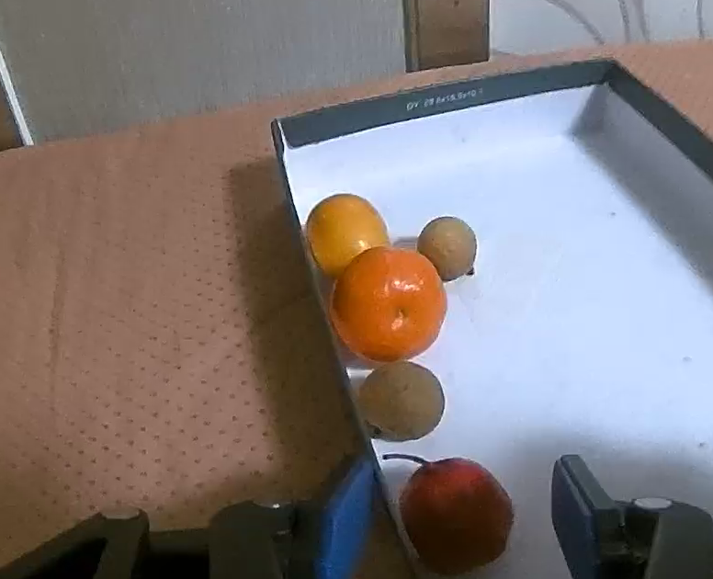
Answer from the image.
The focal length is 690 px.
Which of the surface at column 460, row 107 and the surface at column 675, row 17 is at the greater distance from the camera?
Options: the surface at column 675, row 17 | the surface at column 460, row 107
Answer: the surface at column 675, row 17
how far the surface at column 664, row 480 from the surface at column 193, row 275
Options: 40.0cm | 152.1cm | 78.0cm | 20.5cm
Answer: 20.5cm
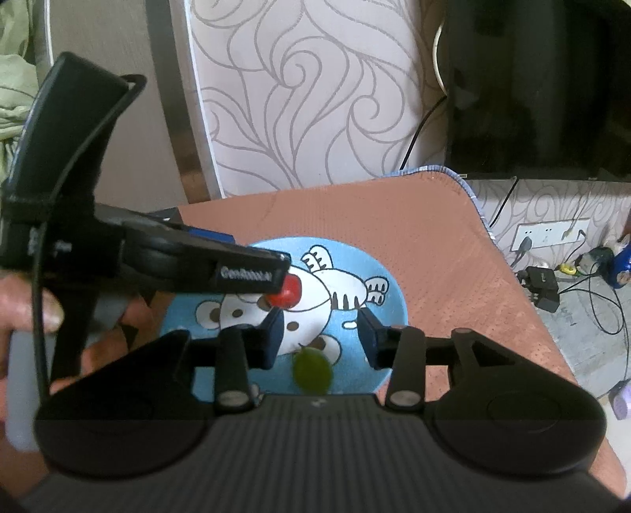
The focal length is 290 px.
Which of the surface at column 513, row 364 and the surface at column 312, row 202 is at the greater distance from the camera?
Options: the surface at column 513, row 364 | the surface at column 312, row 202
Answer: the surface at column 312, row 202
how far the surface at column 312, row 202 from the surface at column 386, row 328
Options: 65.6cm | 221.0cm | 120.4cm | 35.7cm
Answer: 35.7cm
